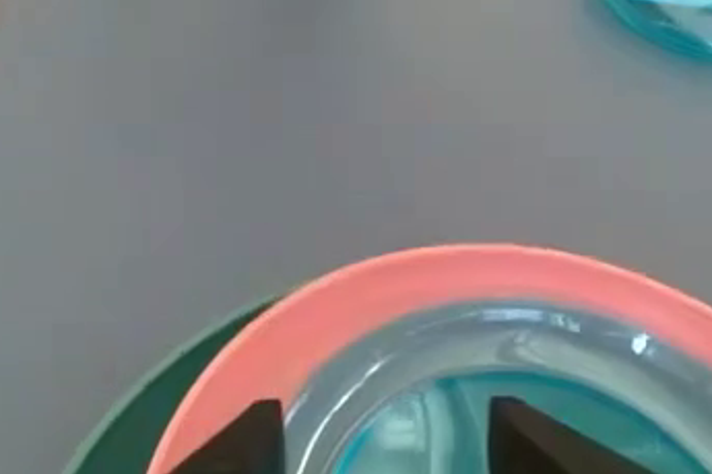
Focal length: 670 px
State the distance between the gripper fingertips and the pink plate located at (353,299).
8.8 centimetres
